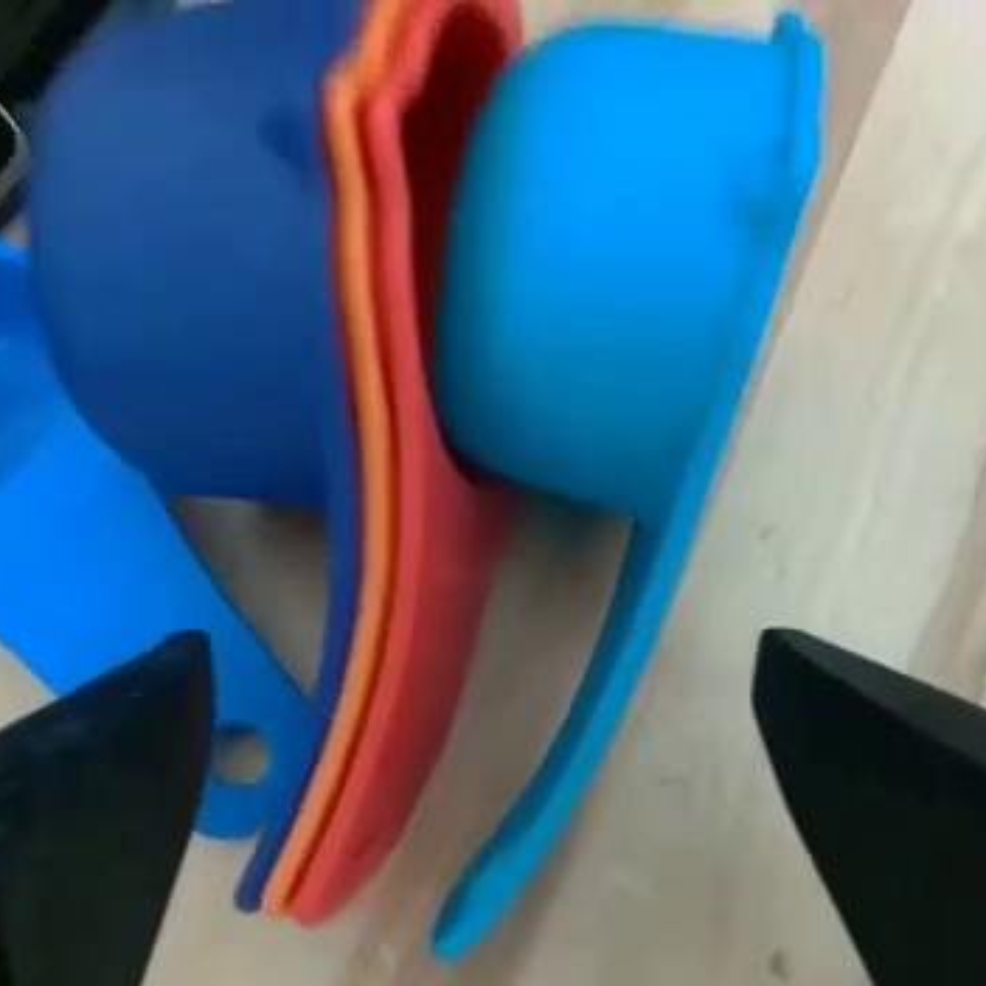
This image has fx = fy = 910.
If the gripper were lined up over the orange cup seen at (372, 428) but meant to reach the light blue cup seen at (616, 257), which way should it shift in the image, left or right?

right

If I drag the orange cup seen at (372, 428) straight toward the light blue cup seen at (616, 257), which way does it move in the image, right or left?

right

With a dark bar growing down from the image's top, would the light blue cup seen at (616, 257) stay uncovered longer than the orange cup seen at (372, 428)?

no

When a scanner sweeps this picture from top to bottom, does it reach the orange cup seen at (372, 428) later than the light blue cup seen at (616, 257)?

yes

